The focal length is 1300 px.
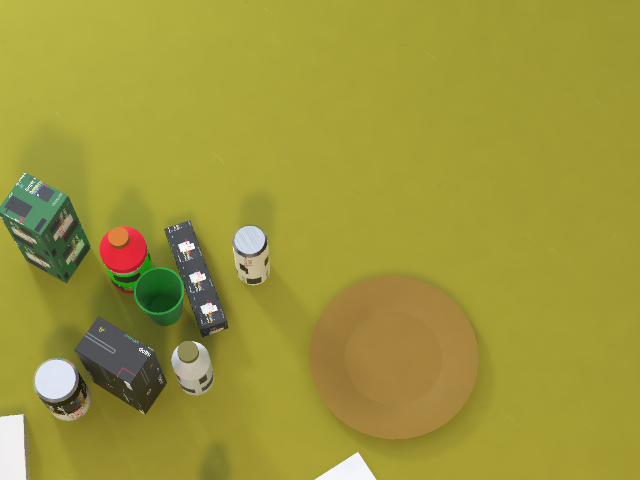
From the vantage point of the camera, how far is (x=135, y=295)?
1.945 meters

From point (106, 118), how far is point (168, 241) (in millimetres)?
257

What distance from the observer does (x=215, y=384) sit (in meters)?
1.991

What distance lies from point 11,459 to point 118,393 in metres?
0.181

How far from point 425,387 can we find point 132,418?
447mm

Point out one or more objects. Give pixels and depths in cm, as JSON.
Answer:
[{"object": "box", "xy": [121, 365], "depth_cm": 181.8}]

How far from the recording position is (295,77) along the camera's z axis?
7.159 feet

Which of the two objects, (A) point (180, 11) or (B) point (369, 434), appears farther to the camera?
(A) point (180, 11)

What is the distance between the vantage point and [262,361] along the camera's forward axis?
2.004m

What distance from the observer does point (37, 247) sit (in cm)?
193.2

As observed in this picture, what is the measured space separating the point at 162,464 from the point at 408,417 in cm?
37.5

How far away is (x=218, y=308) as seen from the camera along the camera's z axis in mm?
1995

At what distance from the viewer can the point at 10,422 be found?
6.348 feet

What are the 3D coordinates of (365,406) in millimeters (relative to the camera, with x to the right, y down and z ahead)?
(69, 252, 1971)

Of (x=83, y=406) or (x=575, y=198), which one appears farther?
(x=575, y=198)

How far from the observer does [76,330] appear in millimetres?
2021

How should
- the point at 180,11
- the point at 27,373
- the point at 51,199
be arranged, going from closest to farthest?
1. the point at 51,199
2. the point at 27,373
3. the point at 180,11

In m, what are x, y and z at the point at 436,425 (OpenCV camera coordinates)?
(0.175, 0.278, 1.954)
